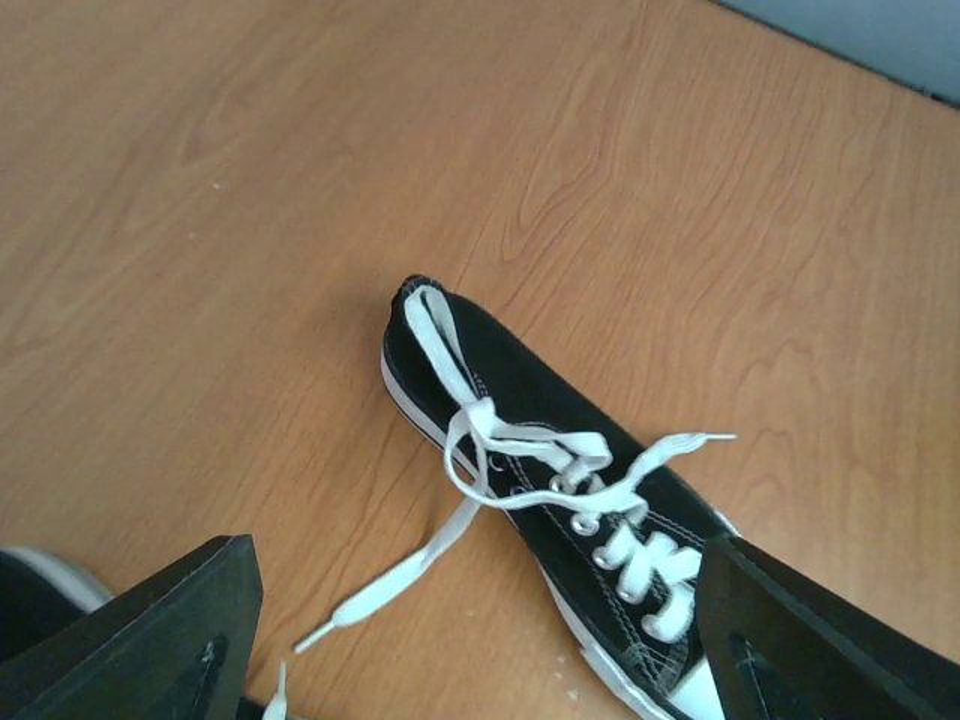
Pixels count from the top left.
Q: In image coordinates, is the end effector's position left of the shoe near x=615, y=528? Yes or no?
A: Yes
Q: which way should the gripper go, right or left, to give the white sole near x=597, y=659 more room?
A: Left
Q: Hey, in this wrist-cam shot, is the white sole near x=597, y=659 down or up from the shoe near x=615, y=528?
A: Down
